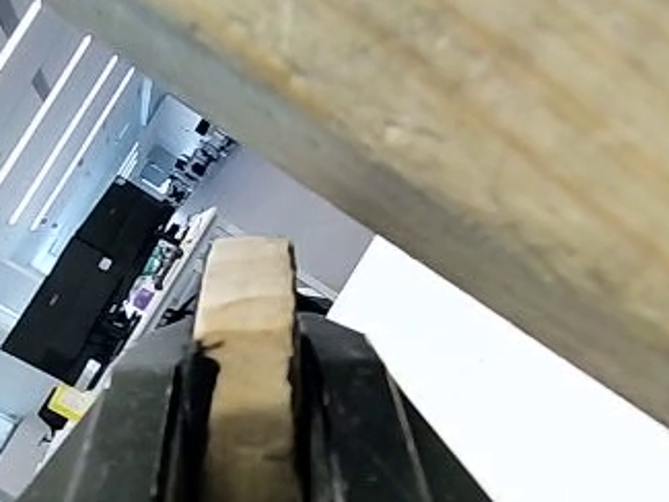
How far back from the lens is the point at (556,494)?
Around 28.6 centimeters.
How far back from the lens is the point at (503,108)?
Around 6.7 centimeters.
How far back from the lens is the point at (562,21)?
Around 7.0 centimeters.
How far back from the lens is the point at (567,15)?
Around 7.1 centimeters.
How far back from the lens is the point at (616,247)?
Around 6.6 centimeters.
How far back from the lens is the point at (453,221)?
Around 6.7 centimeters.
